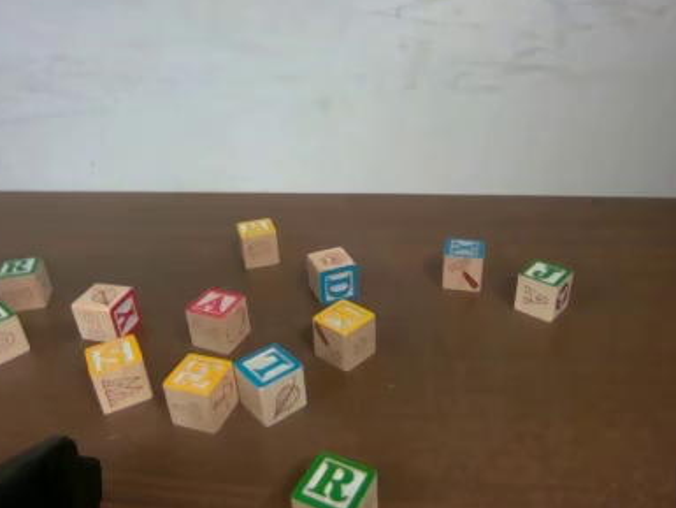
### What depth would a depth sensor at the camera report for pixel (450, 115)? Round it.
23 in

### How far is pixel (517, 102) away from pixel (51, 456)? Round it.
22 in

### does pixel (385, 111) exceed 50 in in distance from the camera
No

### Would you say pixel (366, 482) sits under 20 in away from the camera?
Yes

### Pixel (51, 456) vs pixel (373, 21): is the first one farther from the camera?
No

